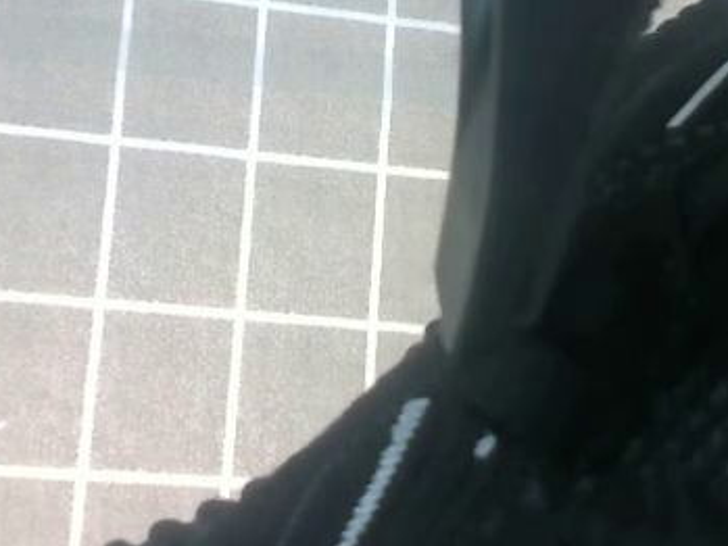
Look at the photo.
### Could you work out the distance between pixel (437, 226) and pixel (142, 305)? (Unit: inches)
3.5 in

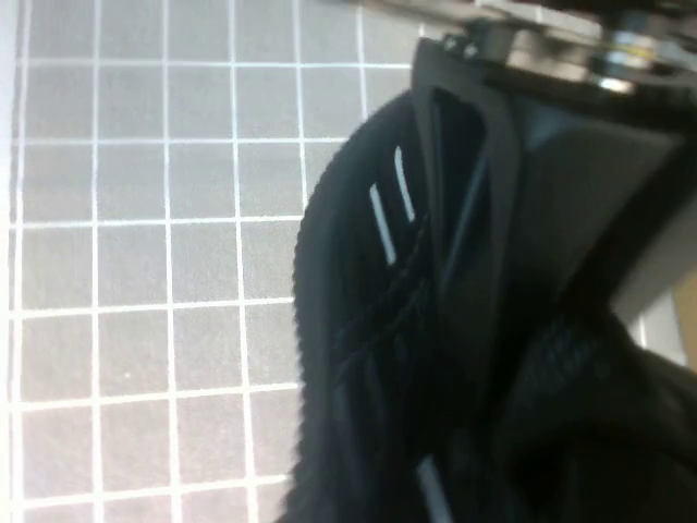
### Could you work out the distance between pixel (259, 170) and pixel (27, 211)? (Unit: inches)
5.0 in

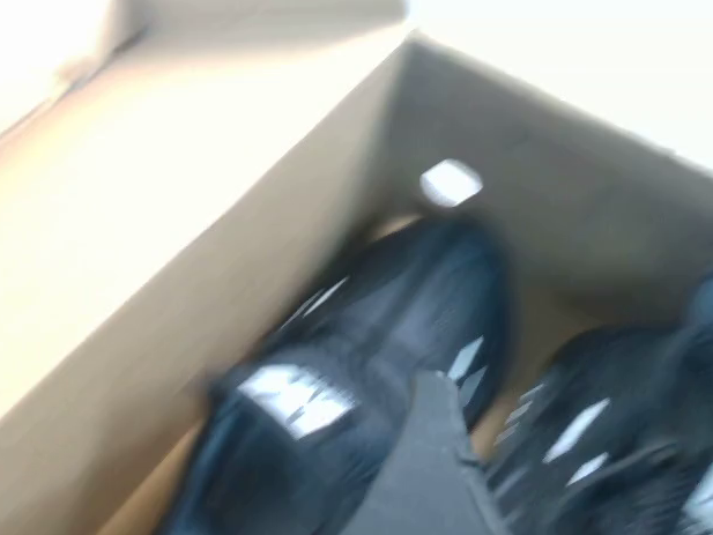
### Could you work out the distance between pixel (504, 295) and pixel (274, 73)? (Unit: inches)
5.9 in

